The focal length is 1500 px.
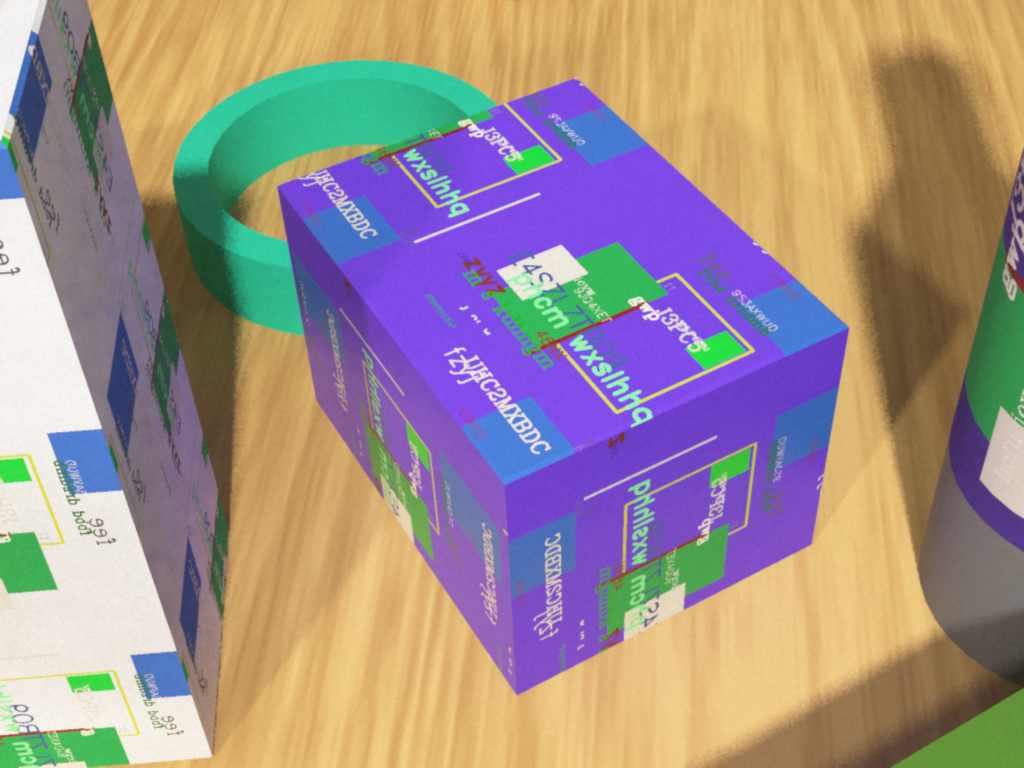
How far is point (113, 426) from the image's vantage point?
247 millimetres

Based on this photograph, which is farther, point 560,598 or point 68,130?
point 560,598

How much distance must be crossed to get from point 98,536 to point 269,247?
0.145 meters

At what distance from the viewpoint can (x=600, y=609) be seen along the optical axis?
314mm

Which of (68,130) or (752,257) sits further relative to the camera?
(752,257)

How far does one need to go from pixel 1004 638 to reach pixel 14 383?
0.203m

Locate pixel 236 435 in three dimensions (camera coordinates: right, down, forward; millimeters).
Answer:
(-69, 13, 375)

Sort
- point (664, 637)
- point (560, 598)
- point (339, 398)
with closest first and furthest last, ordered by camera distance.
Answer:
point (560, 598), point (664, 637), point (339, 398)

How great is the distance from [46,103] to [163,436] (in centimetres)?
8.3

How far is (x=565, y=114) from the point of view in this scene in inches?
13.67

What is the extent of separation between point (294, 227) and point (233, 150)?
10.9cm

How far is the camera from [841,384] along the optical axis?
14.99 inches

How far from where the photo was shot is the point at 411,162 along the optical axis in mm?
336

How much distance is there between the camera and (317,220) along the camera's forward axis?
32.3cm

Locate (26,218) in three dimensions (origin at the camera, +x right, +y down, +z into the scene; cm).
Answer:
(-6.8, -2.3, 20.8)

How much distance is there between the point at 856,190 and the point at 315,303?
0.578ft

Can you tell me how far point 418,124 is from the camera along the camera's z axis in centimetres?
44.8

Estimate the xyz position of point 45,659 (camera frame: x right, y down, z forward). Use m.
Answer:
(-0.088, 0.052, 0.282)

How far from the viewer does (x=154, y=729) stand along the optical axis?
30.2 cm

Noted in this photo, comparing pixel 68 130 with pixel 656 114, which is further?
pixel 656 114

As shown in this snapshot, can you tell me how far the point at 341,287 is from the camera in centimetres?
31.7

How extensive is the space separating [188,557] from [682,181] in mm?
132

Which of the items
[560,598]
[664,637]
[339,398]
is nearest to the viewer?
[560,598]
